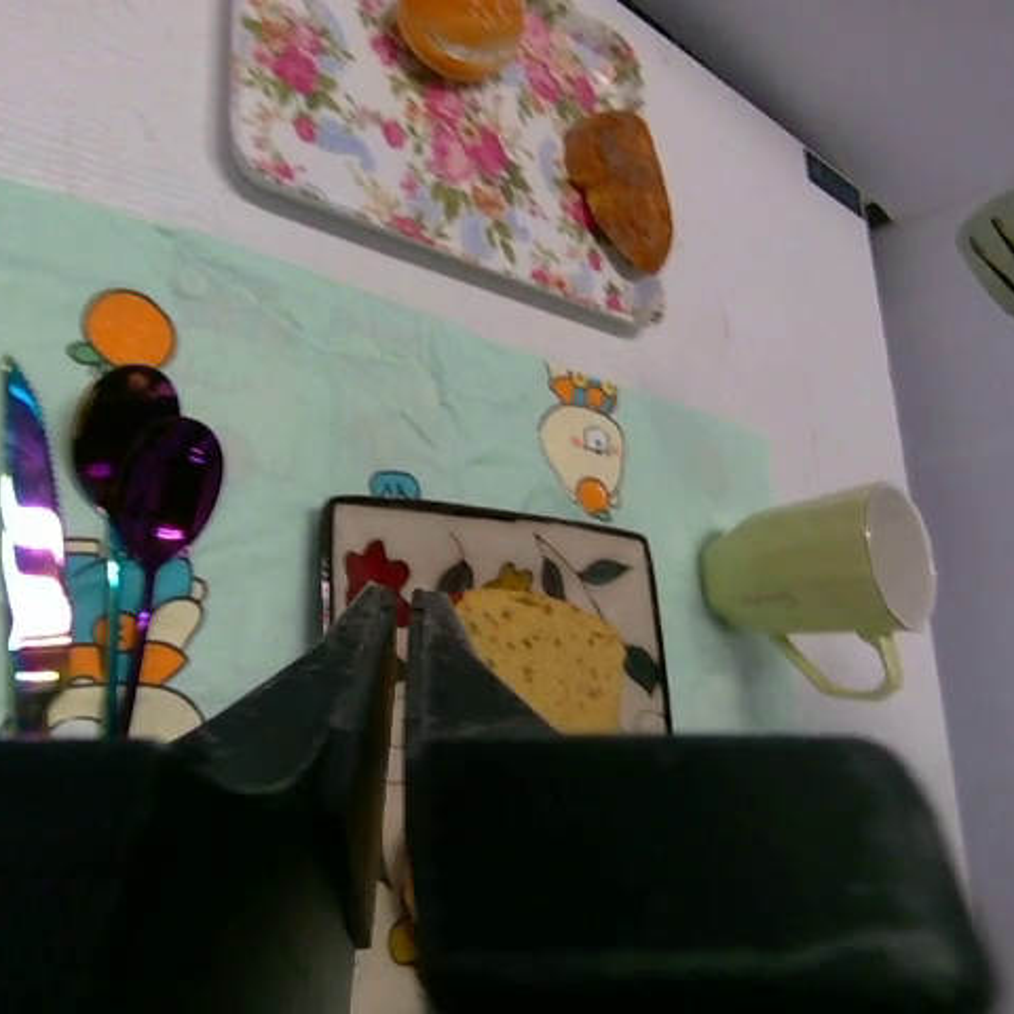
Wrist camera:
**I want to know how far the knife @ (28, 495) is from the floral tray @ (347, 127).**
9.4 inches

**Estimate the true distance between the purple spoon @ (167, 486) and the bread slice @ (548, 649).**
7.3 inches

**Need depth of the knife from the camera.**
11.2 inches

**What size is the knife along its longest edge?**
4.7 inches

